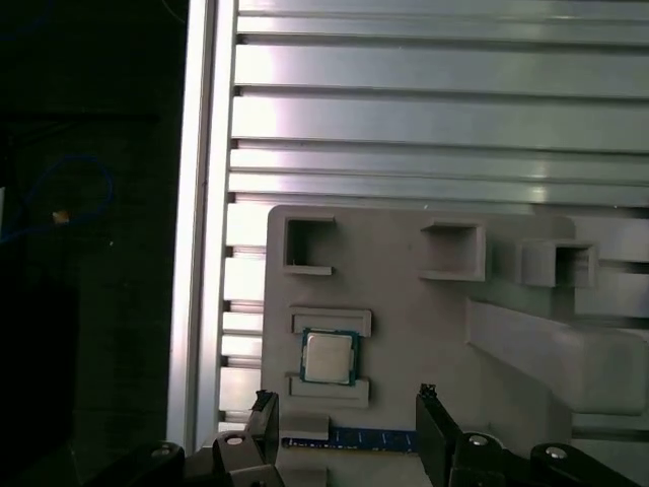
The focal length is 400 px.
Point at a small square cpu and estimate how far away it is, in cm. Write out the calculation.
Pixel: (330, 350)
Endpoints: (302, 354), (357, 359)
Size in the image = √((357 - 302)² + (359 - 354)²) = 55 px
Real size ≈ 3.8 cm
Depth = focal length × real size / size in the image = 400 × 3.8 / 55 = 27.6 cm
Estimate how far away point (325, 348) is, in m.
0.269
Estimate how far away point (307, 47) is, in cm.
29.7
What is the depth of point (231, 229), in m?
0.295
